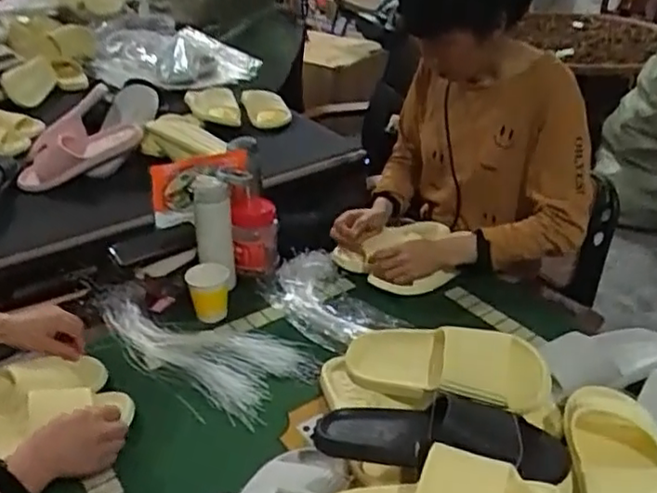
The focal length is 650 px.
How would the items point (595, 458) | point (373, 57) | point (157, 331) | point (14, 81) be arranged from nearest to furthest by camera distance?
point (595, 458) → point (157, 331) → point (14, 81) → point (373, 57)

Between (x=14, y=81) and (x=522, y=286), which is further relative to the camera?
(x=14, y=81)

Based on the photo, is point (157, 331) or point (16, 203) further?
point (16, 203)

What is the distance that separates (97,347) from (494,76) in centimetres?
75.7

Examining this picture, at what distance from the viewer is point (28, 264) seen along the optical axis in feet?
3.599

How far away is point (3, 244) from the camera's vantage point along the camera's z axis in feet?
3.687

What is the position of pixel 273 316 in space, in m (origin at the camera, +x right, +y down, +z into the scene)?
(-0.090, 0.115, 1.072)

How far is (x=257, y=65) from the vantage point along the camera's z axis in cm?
166.4

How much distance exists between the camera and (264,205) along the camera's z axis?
1154 millimetres

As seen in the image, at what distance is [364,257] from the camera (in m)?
1.163

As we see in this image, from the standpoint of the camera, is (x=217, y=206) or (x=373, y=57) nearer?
(x=217, y=206)

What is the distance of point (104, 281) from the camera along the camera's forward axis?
3.642ft

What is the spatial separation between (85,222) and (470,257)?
697 millimetres

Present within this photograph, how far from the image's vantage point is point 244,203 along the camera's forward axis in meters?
1.150

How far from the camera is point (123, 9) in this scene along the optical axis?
1.905 meters

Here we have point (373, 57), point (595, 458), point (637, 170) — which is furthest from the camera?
point (373, 57)

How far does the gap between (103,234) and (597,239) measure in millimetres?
932

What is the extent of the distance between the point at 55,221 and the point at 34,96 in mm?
575

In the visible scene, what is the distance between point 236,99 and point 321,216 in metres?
0.454

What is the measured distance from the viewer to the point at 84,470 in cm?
78.7

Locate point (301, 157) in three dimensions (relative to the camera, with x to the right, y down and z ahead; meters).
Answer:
(-0.057, -0.188, 1.379)

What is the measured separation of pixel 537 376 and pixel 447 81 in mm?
541

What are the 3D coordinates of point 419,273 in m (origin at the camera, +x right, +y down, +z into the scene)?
(0.154, 0.045, 1.099)
